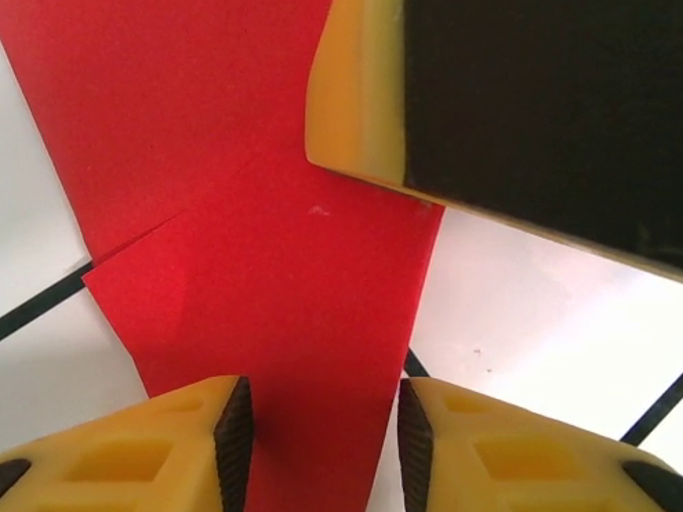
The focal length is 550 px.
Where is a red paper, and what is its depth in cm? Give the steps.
Pixel: (284, 282)
Opposite edges: (219, 189), (383, 432)
Apparent size = √((383 − 219)² + (432 − 189)²) = 293 px
Actual size ≈ 6.1 cm
Distance from the camera = focal length × actual size / apparent size = 550 × 6.1 / 293 = 11.5 cm
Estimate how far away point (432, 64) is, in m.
0.051
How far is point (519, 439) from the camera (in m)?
0.070
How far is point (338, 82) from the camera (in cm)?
6.7
